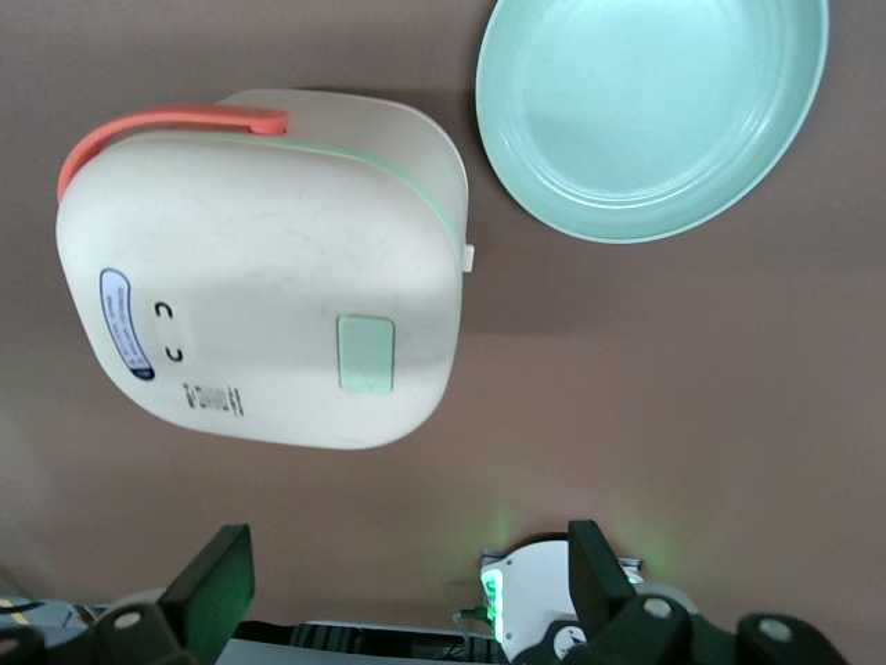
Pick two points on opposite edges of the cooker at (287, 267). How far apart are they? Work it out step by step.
True size: about 18.1 cm
Edges: (58, 252), (461, 279)
Size in pixels = sqrt((461 - 58)^2 + (279 - 252)^2) = 404 px
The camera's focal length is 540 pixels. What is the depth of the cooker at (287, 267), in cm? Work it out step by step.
Distance from the camera = focal length * true size / size in pixels = 540 * 18.1 / 404 = 24.2 cm
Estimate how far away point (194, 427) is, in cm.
29.2
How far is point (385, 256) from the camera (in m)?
0.222
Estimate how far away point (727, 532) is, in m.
0.579
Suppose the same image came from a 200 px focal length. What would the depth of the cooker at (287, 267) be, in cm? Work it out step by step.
Distance from the camera = focal length * true size / size in pixels = 200 * 18.1 / 404 = 9.0 cm
